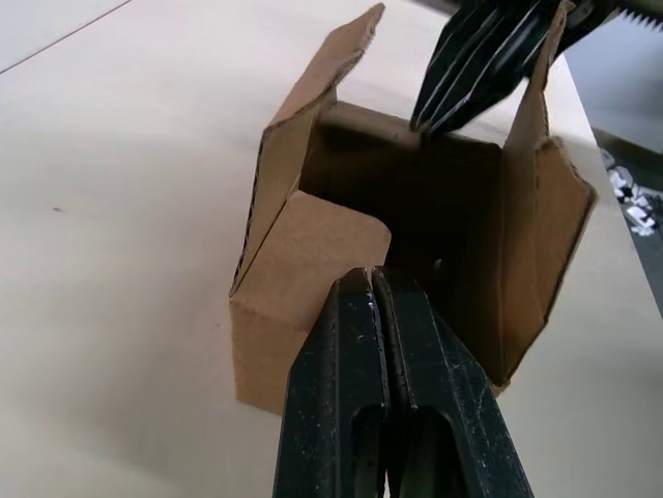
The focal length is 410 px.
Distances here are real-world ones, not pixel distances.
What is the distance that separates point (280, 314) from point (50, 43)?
0.810 feet

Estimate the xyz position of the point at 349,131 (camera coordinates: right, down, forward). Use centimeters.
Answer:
(0.6, -3.9, 13.8)

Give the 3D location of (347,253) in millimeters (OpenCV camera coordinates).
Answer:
(4, 2, 109)

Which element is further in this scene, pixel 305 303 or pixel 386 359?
pixel 305 303

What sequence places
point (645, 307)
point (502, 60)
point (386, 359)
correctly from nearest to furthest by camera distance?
point (386, 359)
point (502, 60)
point (645, 307)

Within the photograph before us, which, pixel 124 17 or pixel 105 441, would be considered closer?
pixel 105 441

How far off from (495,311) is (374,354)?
0.155 ft

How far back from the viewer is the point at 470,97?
0.417 ft

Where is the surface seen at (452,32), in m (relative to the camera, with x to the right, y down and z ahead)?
(0.040, -0.071, 0.134)

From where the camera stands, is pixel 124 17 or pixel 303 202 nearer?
pixel 303 202

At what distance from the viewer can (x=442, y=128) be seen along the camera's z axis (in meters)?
0.13

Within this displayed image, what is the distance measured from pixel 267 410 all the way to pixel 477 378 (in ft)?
0.28

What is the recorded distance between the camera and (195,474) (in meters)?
0.11

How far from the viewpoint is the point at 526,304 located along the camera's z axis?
0.266 ft

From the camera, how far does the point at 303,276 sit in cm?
10.0

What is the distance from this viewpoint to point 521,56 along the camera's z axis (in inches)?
5.09

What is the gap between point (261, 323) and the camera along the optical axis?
9.3cm

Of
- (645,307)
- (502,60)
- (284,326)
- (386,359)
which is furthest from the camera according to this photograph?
(645,307)

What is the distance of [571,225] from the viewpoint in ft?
0.21

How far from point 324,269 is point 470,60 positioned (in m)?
0.08

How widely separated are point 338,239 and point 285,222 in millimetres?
15

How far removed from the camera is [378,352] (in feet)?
0.21
